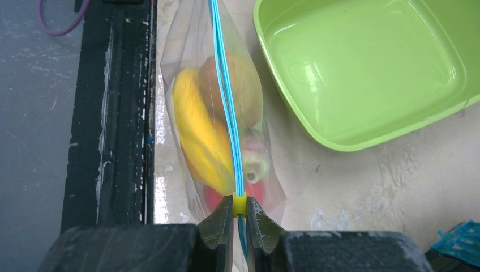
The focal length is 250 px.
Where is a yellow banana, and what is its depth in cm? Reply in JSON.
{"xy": [202, 130], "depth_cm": 22.1}
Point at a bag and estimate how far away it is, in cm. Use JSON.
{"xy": [195, 110], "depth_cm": 22.7}
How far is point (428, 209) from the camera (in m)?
0.381
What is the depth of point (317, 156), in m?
0.392
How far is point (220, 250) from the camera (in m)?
0.067
